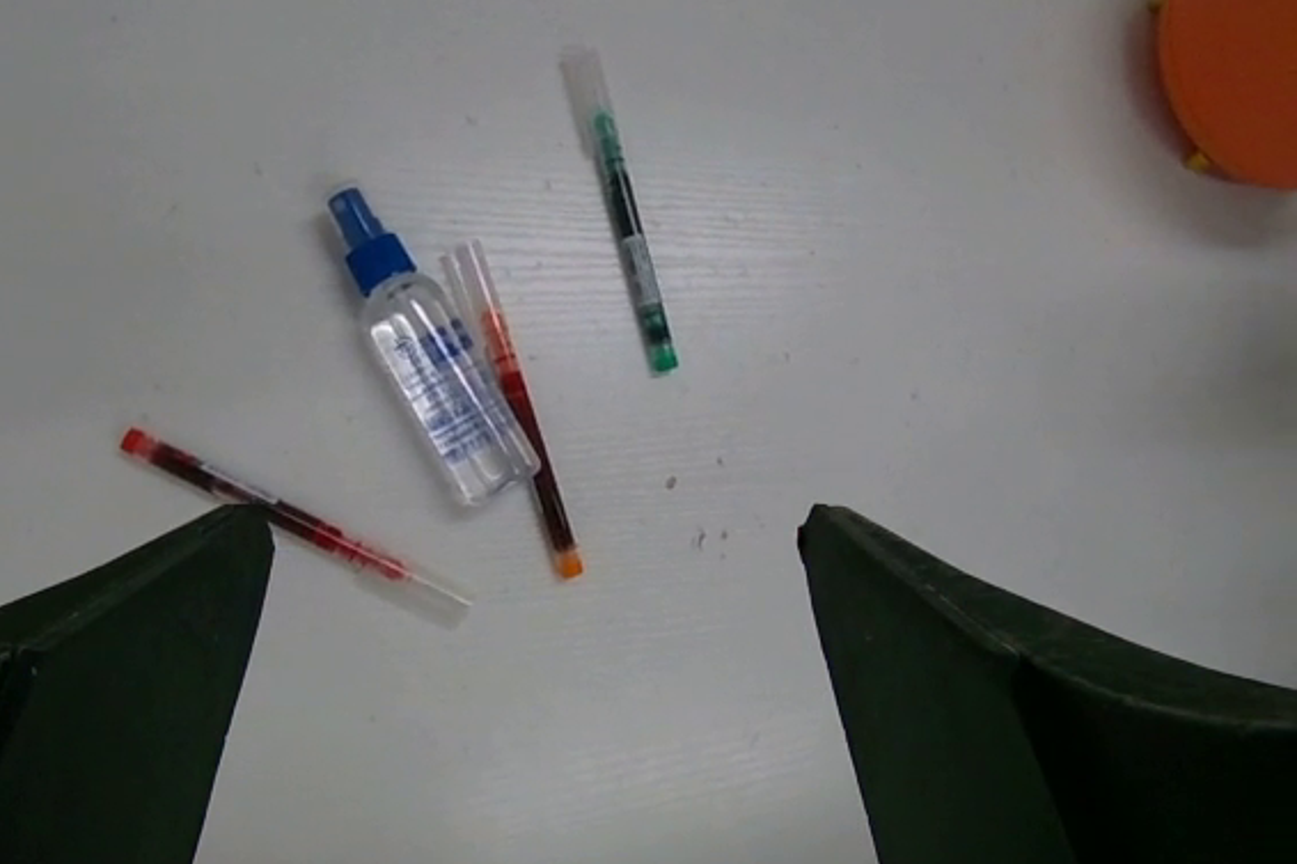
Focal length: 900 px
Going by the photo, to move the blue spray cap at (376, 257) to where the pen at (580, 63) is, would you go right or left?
right
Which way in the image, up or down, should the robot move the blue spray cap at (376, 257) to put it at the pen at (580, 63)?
up
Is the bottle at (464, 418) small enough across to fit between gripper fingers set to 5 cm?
yep
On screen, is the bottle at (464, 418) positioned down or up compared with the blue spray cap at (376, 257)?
down
